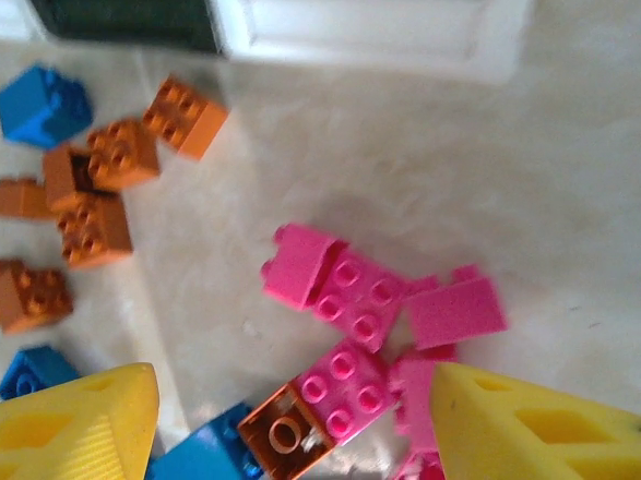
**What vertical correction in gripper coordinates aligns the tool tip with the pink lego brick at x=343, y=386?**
It's 2.5 in down in the gripper's frame.

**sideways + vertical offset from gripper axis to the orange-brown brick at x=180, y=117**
Go 2.2 in left and 1.0 in up.

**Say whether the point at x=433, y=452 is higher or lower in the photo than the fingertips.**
In the photo, the point at x=433, y=452 appears lower than the fingertips.

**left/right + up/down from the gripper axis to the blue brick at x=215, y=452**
Move the gripper 1.3 in left and 3.6 in down.

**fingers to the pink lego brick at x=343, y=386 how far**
The pink lego brick at x=343, y=386 is 3.5 in away.

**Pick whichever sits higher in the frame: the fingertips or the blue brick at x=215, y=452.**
The fingertips are higher in the frame.

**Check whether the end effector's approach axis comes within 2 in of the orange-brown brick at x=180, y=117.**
No.

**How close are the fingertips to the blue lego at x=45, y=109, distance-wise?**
8.7 in, roughly.

